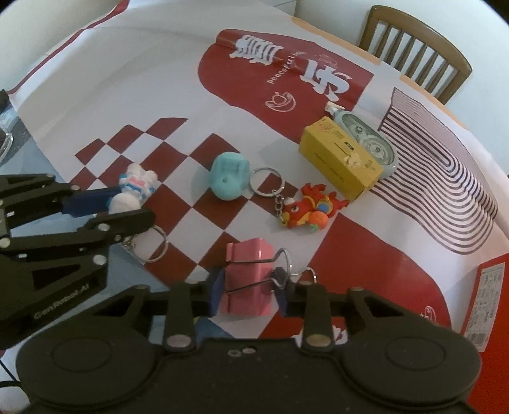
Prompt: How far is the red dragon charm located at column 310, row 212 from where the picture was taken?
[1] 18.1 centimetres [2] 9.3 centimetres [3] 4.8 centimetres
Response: [1] 18.1 centimetres

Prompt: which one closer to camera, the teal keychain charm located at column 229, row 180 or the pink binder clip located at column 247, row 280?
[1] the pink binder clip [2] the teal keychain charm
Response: [1] the pink binder clip

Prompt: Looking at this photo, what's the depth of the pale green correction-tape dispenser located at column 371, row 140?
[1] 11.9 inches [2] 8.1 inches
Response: [2] 8.1 inches

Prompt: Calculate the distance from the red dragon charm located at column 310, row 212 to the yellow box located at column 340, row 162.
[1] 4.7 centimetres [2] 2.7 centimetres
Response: [1] 4.7 centimetres

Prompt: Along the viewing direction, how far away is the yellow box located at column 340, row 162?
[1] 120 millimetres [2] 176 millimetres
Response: [2] 176 millimetres

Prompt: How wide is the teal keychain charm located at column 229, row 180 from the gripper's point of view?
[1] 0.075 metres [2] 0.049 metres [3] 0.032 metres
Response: [3] 0.032 metres

